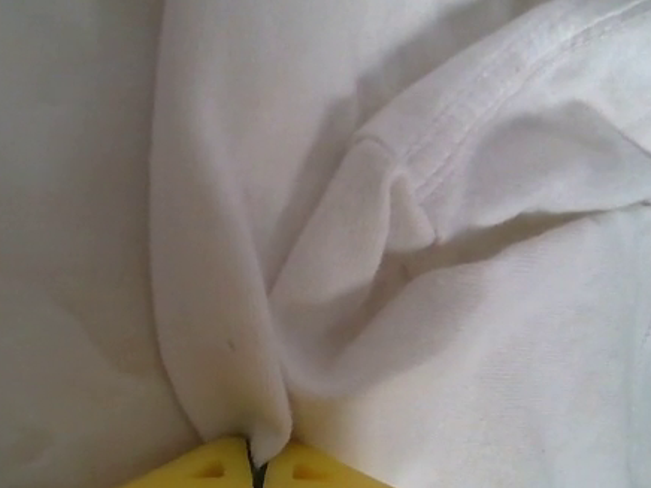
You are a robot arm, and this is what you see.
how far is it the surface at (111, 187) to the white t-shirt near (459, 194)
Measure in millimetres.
about 74 millimetres
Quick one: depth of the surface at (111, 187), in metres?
about 0.08 metres
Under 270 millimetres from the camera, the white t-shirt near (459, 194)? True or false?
true
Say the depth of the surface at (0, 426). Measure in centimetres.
about 7 centimetres
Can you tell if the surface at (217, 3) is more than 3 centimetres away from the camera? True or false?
true
